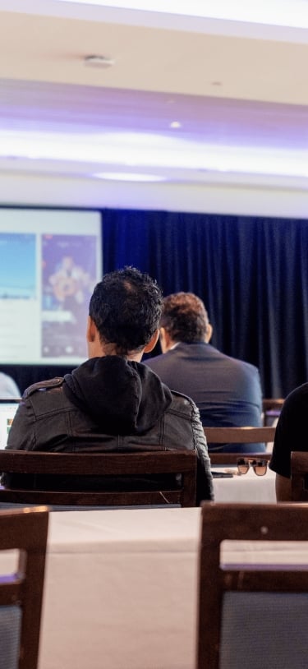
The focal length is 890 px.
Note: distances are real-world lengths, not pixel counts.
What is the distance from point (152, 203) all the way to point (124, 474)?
300 inches

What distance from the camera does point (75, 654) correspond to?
3.69ft

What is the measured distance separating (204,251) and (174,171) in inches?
69.4

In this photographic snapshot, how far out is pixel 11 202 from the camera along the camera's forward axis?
8.61m

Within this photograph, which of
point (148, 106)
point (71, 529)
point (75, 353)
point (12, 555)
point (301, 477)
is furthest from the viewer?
point (75, 353)

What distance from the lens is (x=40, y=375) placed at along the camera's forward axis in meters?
9.02

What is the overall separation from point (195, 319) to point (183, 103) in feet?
9.24

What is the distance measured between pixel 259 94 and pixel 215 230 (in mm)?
4114

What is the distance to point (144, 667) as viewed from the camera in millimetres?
1149

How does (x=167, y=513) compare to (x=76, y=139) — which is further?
(x=76, y=139)

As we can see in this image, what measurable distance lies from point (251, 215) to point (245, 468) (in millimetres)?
7372

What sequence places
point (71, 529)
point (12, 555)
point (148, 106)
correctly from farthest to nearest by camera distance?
point (148, 106)
point (71, 529)
point (12, 555)

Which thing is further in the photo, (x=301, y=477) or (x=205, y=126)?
(x=205, y=126)

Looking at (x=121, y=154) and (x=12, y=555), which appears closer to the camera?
(x=12, y=555)

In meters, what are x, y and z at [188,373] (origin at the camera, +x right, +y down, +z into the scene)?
(0.14, 0.16, 3.69)

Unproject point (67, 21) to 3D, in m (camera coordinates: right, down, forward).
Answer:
(-0.42, -1.53, 4.34)

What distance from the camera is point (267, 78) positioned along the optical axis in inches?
204

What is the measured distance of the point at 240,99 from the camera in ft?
18.8

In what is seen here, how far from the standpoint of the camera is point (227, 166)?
26.9 ft

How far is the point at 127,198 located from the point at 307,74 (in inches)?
155

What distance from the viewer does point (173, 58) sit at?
4.84 metres

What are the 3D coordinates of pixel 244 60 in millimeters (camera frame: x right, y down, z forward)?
(494, -1497, 4852)

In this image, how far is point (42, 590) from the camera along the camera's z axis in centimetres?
93
